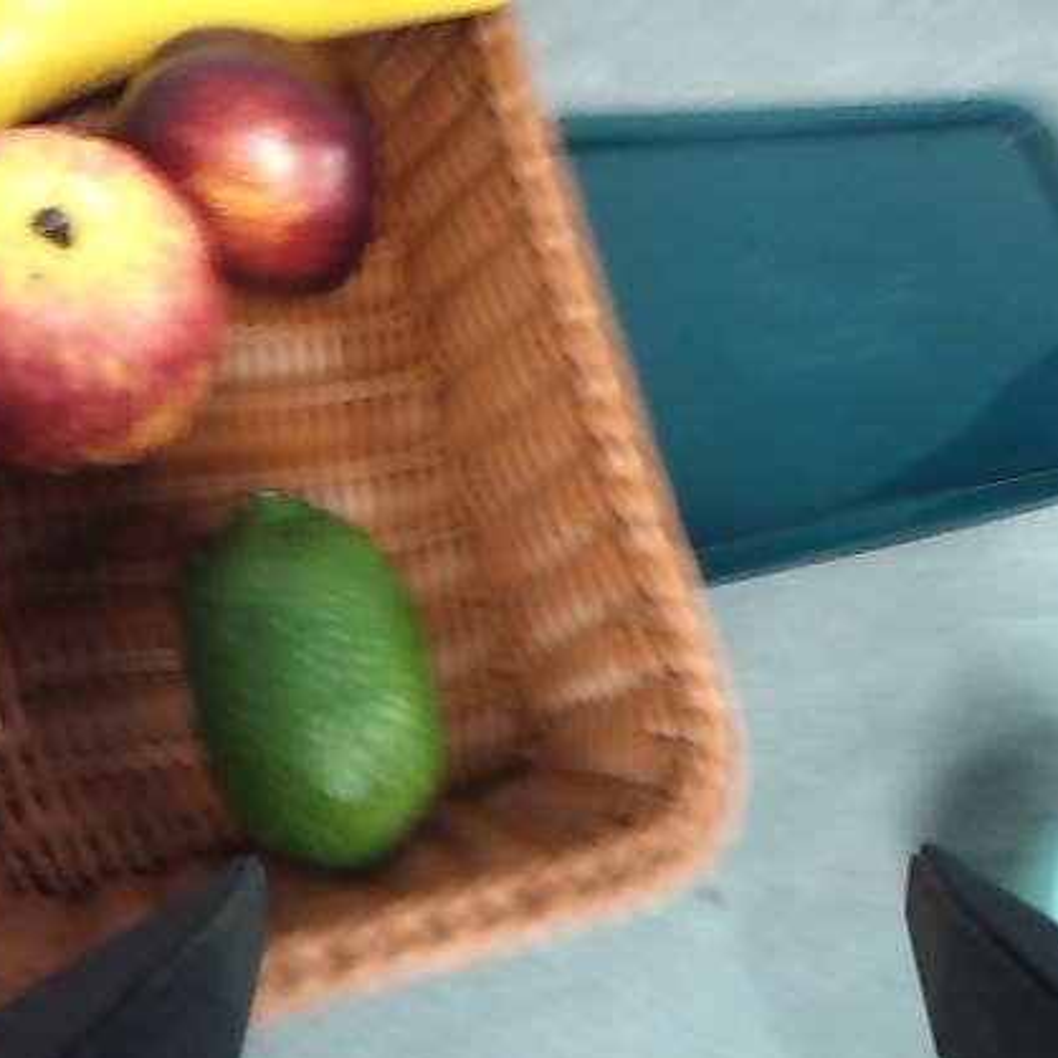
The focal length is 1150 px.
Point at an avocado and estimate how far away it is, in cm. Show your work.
Pixel: (312, 684)
Opposite edges: (270, 491), (354, 869)
Span in the image = √((354 − 270)² + (869 − 491)²) = 387 px
Actual span ≈ 8.9 cm
Depth = focal length × actual span ÷ span in the image = 1150 × 8.9 ÷ 387 = 26.4 cm
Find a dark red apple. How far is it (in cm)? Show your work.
Pixel: (267, 155)
Opposite edges: (199, 205), (337, 95)
Span in the image = √((337 − 199)² + (205 − 95)²) = 176 px
Actual span ≈ 4.4 cm
Depth = focal length × actual span ÷ span in the image = 1150 × 4.4 ÷ 176 = 28.8 cm
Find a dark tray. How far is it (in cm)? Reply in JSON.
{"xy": [851, 320], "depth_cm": 39.6}
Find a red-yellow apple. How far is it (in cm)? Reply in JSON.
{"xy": [44, 292], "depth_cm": 23.4}
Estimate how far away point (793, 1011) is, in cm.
31.6
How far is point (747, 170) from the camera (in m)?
0.402
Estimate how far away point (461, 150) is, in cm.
31.7
